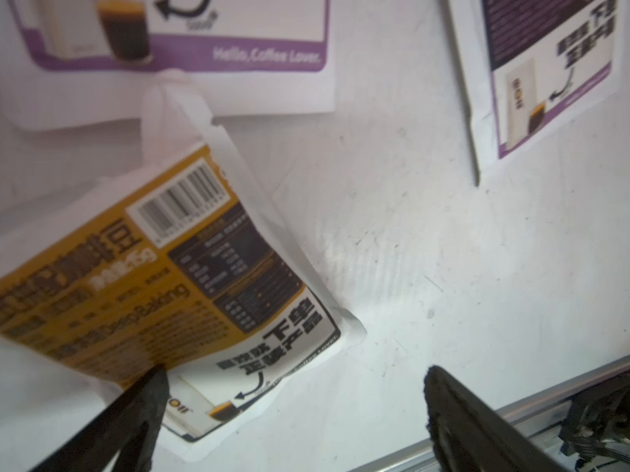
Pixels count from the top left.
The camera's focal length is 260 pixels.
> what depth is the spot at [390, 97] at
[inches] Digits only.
4
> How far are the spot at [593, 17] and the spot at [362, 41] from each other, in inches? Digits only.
5
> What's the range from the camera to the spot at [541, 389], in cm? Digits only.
25
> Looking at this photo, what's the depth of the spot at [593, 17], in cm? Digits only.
13
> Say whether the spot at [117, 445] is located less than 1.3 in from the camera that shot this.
No.
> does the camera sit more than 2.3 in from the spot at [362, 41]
Yes.
